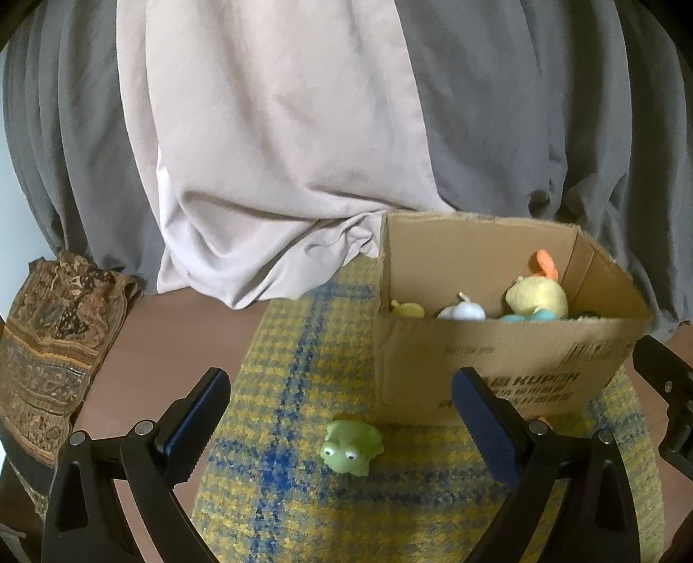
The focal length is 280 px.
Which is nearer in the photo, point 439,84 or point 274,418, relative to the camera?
point 274,418

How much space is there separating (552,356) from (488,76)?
0.326 m

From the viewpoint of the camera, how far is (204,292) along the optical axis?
41.5cm

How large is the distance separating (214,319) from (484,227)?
39.0 centimetres

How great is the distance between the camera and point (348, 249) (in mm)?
471

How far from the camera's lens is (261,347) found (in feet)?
1.103

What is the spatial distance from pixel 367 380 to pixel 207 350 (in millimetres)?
225

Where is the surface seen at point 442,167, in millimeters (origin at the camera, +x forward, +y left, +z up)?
(396, -152, 181)

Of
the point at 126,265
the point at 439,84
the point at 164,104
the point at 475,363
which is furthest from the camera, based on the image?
the point at 126,265

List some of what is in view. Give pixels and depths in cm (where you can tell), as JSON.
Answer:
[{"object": "patterned brown cushion", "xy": [55, 346]}, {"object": "round wooden table", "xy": [173, 328], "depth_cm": 38.6}, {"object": "cardboard box", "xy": [502, 373], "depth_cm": 16.3}, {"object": "yellow-and-blue plaid mat", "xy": [299, 391], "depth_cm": 28.1}, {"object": "small yellow toy", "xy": [407, 309]}, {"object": "yellow plush duck", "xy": [538, 297], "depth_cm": 23.0}]

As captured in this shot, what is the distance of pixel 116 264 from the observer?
48.9 cm

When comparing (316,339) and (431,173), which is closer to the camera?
(316,339)

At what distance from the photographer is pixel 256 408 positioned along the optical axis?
0.265 m

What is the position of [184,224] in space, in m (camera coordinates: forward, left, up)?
(0.325, 0.218, 0.079)

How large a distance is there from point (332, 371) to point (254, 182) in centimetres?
24.1

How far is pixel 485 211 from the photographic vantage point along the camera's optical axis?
0.405 m

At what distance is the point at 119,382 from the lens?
0.296 metres

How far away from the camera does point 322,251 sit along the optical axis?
1.413 ft
